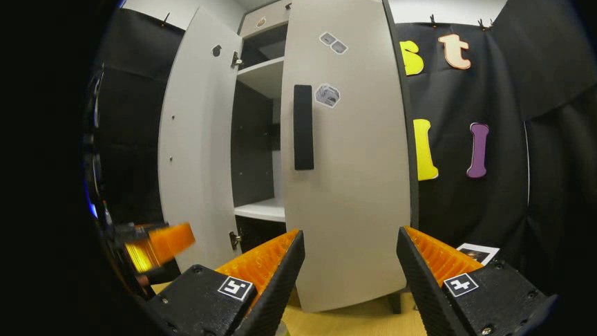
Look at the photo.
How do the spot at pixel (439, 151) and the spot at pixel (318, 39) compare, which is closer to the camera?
the spot at pixel (318, 39)
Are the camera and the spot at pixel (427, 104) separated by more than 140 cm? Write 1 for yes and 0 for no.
0
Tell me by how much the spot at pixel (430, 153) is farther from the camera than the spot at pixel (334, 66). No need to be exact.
about 41 cm
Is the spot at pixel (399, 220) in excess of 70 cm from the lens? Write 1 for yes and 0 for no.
0
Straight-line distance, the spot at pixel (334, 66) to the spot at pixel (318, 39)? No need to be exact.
about 8 cm
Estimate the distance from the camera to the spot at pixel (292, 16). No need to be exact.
about 32 cm
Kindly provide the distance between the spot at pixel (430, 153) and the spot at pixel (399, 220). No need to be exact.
about 57 cm
